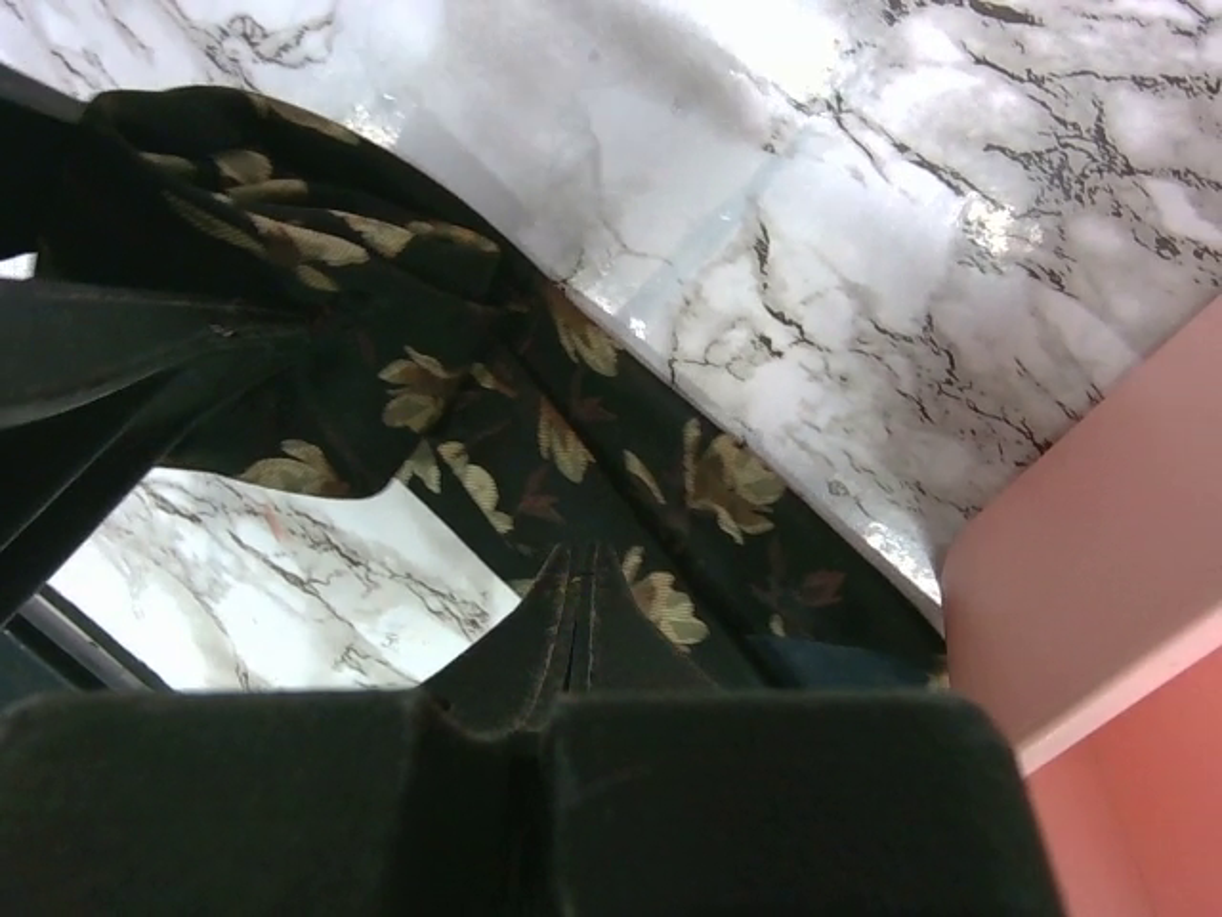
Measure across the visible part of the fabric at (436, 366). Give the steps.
Real size ≈ 16.3 cm
Opposite edges: (42, 212), (817, 515)
Apparent size = √((817 - 42)² + (515 - 212)²) = 832 px
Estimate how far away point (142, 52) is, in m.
0.182
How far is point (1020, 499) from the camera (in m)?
0.152
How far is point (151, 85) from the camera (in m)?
0.184
